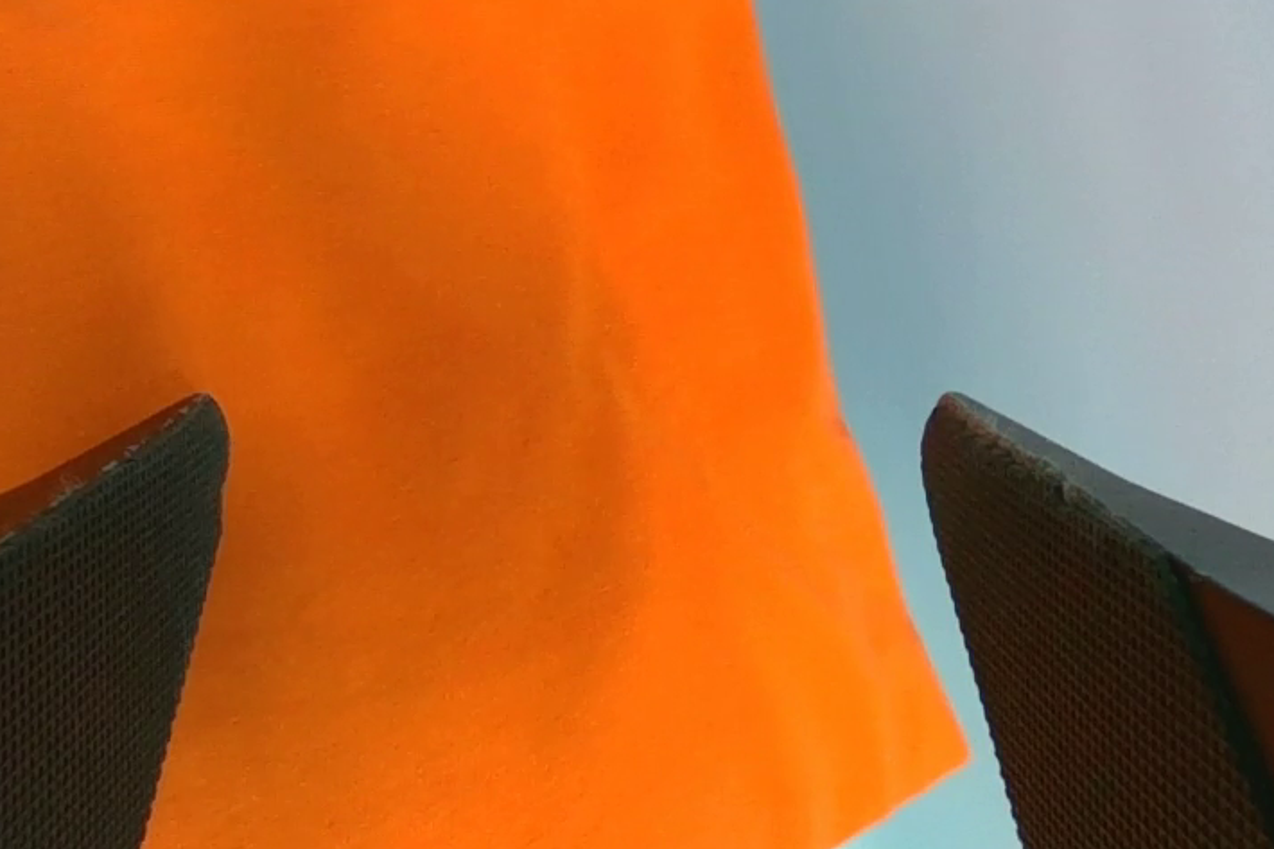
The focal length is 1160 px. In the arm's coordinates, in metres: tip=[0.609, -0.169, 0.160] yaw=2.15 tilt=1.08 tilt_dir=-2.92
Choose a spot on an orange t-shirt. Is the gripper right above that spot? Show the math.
Orange t-shirt: at (128, 142)
Going straight down, the gripper lands at: (420, 400)
Error right in the image ≈ -0.046 m
Error up in the image ≈ 0.039 m
Image right, in the arm's axes = (cos(yaw), sin(yaw)) = (cos(2.15), sin(2.15)) = (-0.547, 0.837)
Image up, in the arm's axes = (-sin(yaw), cos(yaw)) = (-0.837, -0.547)
Move = error right × image right + error up × image up = -0.046 × (-0.547, 0.837) + 0.039 × (-0.837, -0.547) = (-0.007, -0.060) m
Goal = tip + move = (0.609, -0.169) + (-0.007, -0.060) = (0.602, -0.229) m
Distance to move = √((-0.007)² + (-0.060)²) = 0.060 m
Lined up (within 0.02 m)? 0.060 ≥ 0.02, so no
